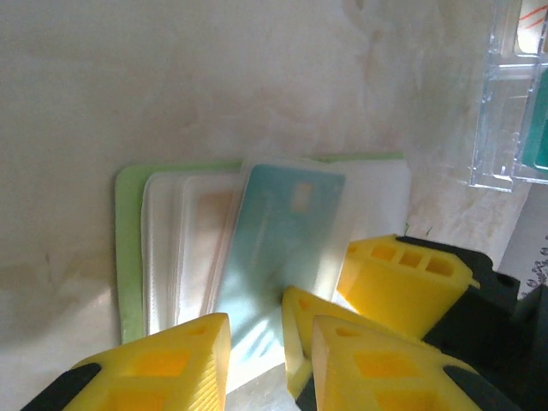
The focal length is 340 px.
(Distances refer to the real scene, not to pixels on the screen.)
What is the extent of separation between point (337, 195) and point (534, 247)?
598 mm

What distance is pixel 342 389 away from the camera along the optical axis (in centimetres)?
6.1

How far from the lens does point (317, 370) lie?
87 millimetres

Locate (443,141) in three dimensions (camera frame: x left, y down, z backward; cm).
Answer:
(-11.8, -4.5, -22.6)

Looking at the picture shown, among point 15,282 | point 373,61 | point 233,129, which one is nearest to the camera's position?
point 15,282

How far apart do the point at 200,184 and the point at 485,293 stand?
110mm

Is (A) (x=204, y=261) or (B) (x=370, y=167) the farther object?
(B) (x=370, y=167)

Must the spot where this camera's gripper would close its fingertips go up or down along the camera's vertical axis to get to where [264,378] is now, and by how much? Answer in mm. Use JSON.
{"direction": "down", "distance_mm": 50}

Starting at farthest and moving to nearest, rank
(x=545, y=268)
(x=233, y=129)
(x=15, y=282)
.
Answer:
(x=545, y=268)
(x=233, y=129)
(x=15, y=282)

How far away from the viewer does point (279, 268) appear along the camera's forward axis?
136mm

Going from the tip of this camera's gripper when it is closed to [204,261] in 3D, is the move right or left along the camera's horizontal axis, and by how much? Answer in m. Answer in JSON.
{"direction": "left", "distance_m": 0.023}

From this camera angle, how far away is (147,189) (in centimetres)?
9.4

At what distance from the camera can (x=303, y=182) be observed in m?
0.130

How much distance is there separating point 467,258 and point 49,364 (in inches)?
5.96

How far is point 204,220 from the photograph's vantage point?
11.0cm

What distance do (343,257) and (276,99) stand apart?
0.079 metres

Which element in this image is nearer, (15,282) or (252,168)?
(15,282)

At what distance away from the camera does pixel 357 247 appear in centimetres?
15.6

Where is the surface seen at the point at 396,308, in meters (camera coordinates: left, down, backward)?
(-0.056, 0.044, -0.146)

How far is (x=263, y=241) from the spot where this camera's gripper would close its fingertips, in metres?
0.039

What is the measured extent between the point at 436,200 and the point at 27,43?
256mm

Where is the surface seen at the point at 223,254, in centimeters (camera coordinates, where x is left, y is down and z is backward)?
(1.6, 1.6, -11.8)

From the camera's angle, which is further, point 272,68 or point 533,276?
point 533,276

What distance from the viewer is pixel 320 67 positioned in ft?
0.411

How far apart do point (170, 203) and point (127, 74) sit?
0.037m

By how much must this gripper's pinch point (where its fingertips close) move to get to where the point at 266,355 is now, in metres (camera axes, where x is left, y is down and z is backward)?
(0.002, 0.032, -0.058)

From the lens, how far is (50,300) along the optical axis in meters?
0.086
